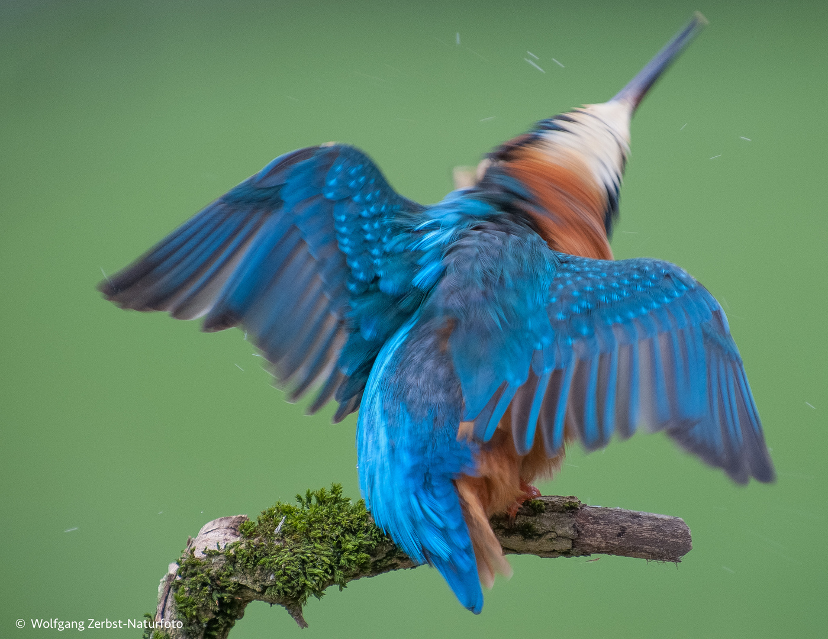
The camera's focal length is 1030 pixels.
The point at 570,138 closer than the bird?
No
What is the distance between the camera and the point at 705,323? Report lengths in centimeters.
That's 24.9cm.
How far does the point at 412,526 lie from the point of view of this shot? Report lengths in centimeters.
It's about 24.2cm away.
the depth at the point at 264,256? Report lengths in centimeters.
Roughly 28.2cm.
